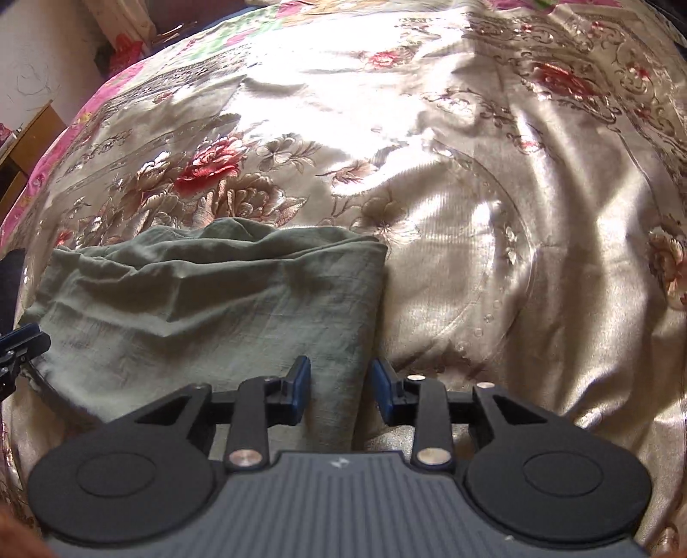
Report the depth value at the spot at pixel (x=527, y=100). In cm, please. 29
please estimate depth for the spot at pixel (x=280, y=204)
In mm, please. 272
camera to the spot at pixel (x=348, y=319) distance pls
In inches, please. 7
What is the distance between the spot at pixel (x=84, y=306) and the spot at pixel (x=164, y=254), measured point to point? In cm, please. 10
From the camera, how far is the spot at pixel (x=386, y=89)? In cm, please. 34
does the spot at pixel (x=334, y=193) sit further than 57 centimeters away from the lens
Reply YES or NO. NO
